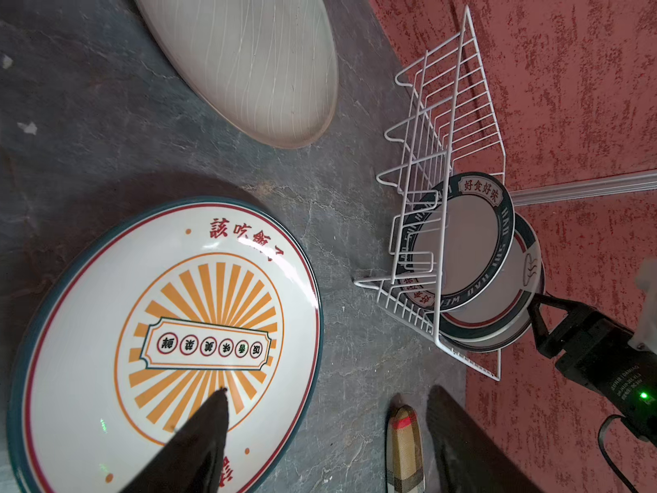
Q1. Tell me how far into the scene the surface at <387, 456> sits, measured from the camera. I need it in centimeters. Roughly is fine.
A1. 39

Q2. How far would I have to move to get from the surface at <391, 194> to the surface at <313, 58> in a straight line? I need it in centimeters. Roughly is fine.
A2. 22

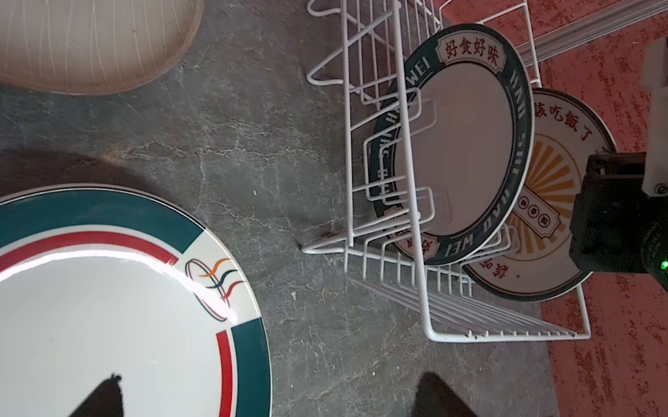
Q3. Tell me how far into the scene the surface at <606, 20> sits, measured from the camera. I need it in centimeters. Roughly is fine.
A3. 76

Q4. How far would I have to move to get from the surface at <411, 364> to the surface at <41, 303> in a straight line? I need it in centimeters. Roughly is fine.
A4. 34

